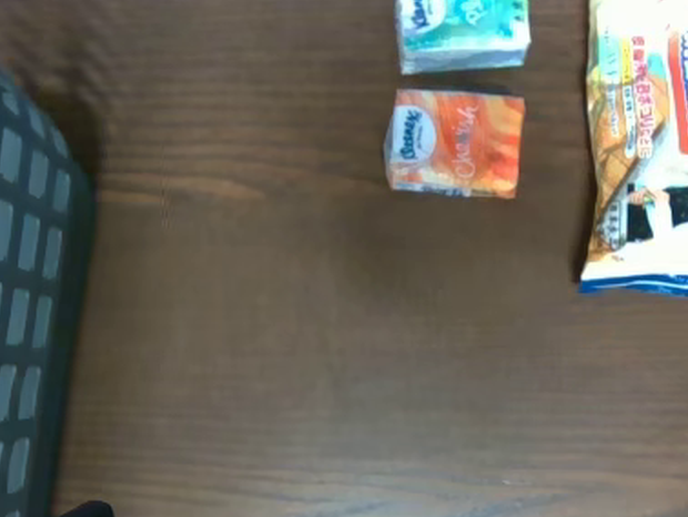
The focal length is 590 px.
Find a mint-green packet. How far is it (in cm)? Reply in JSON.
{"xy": [459, 33], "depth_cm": 32.9}
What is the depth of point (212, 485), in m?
0.34
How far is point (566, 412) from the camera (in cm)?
33.2
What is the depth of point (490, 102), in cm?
32.5
